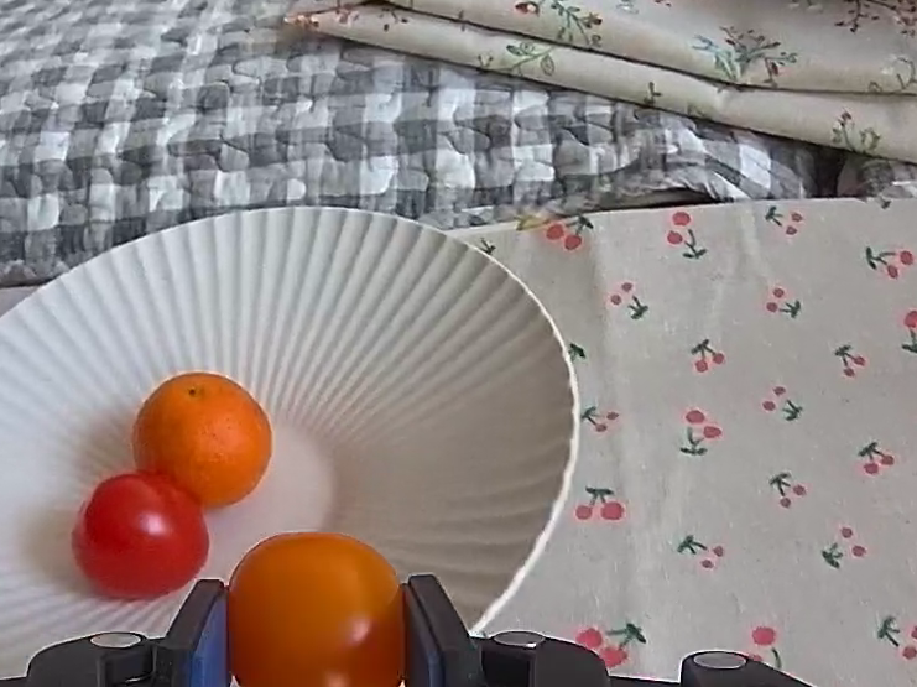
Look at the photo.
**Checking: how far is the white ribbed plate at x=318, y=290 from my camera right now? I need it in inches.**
12.4

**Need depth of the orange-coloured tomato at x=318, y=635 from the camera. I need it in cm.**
12.5

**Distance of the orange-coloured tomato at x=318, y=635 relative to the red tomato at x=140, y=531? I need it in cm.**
13.0

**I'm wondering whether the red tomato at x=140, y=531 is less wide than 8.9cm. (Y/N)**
Y

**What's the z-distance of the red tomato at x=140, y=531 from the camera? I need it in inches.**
9.6

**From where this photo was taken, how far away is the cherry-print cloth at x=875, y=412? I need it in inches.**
9.8

